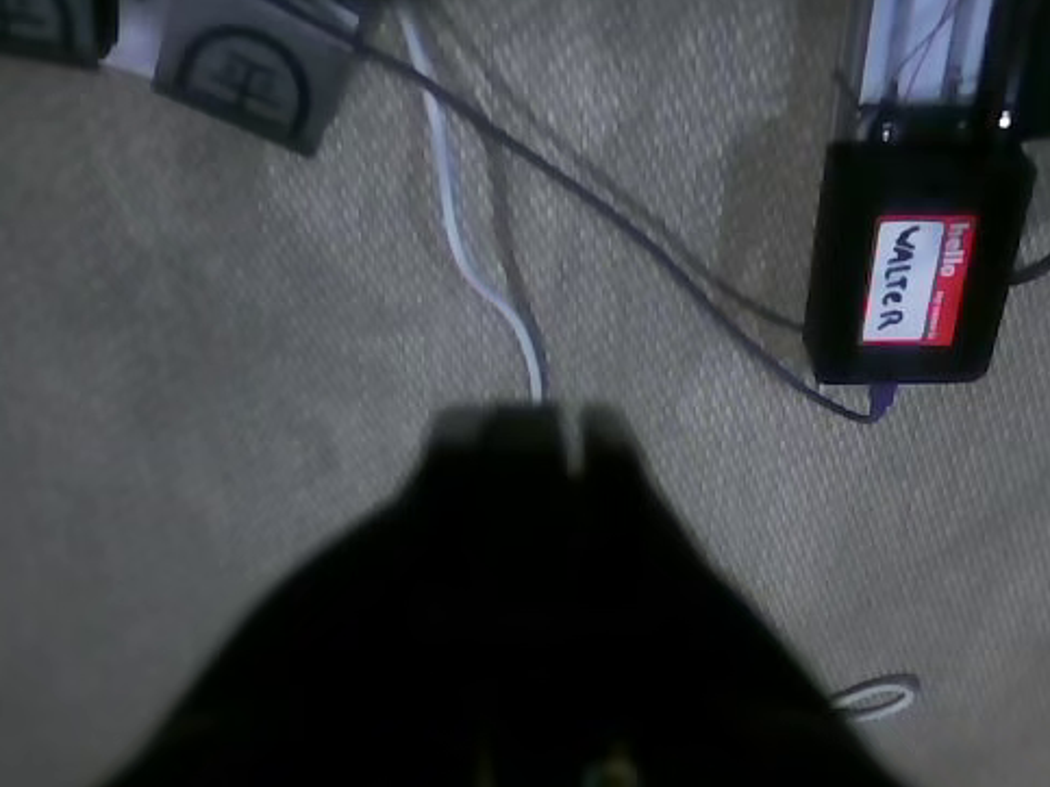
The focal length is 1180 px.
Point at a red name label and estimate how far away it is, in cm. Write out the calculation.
Location: (918, 275)
Endpoints: (906, 347), (927, 218)
Size in the image = √((927 − 906)² + (347 − 218)²) = 131 px
Actual size ≈ 6.8 cm
Depth = focal length × actual size ÷ size in the image = 1180 × 6.8 ÷ 131 = 61.3 cm
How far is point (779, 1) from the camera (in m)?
0.604
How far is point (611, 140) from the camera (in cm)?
65.5
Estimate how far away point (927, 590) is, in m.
0.847
